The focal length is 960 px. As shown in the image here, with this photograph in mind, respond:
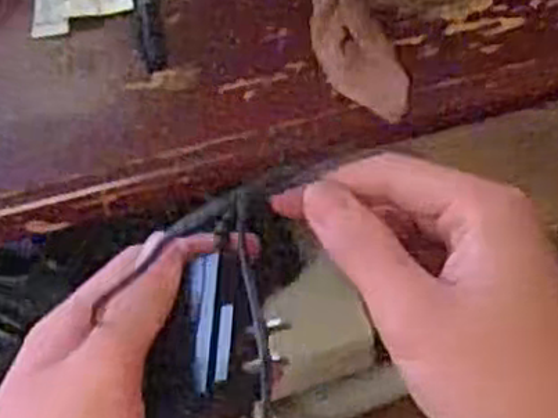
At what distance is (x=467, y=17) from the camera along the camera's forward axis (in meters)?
0.596

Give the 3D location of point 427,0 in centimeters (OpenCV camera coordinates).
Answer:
(9.5, -13.3, 60.4)

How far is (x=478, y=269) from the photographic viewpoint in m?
0.310

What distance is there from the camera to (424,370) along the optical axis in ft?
1.008

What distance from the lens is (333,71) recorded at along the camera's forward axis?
572 millimetres

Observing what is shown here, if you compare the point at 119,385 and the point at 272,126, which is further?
the point at 272,126

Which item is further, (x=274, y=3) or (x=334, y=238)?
(x=274, y=3)

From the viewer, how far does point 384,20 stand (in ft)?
1.950

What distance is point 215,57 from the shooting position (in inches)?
23.89

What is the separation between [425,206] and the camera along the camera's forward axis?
33.2cm

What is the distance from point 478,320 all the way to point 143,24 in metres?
0.386

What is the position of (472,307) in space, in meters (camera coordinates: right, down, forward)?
(0.062, 0.032, 0.306)

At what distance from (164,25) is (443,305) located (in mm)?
371

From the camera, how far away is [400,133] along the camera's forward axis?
22.33 inches

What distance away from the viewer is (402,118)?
1.858 ft

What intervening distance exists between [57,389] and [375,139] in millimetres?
303

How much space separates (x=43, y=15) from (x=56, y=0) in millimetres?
13

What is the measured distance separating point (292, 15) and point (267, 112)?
2.87 inches

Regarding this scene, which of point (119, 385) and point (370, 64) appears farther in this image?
point (370, 64)

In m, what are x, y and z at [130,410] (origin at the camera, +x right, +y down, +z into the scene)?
(-0.047, 0.064, 0.314)

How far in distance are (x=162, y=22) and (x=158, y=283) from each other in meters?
0.325
